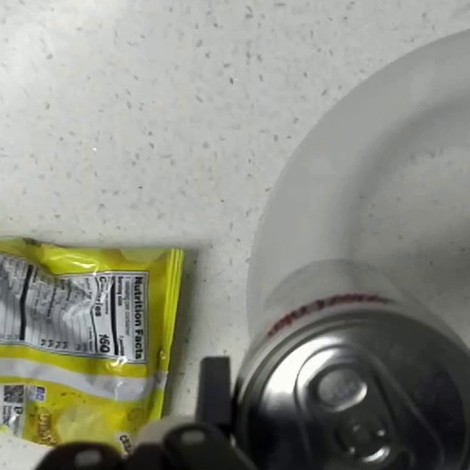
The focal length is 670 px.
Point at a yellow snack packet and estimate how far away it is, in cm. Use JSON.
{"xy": [31, 336], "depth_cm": 32.0}
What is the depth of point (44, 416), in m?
0.348
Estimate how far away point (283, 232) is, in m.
0.340
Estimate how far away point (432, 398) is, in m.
0.145
